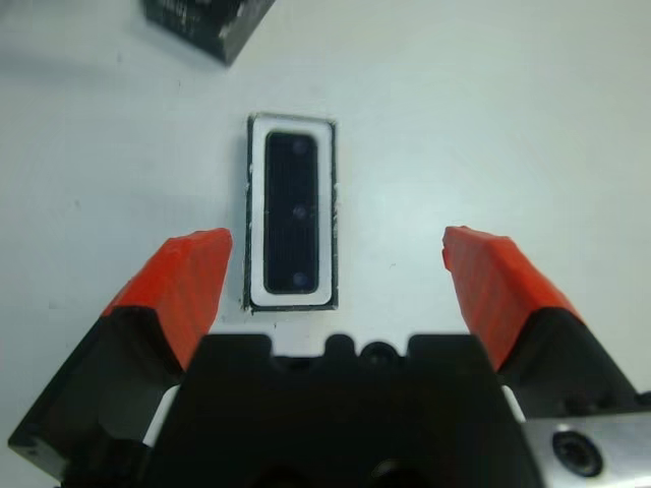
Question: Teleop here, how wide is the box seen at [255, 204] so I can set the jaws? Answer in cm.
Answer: Looks like 4.7cm.

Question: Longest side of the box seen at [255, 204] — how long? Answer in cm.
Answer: It's 10.7cm long.

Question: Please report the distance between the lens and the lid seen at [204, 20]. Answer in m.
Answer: It's 0.159m away.

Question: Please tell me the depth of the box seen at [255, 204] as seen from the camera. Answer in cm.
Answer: The camera is 16.1cm from the box seen at [255, 204].

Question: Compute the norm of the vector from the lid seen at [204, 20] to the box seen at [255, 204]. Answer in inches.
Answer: Looks like 4.0in.

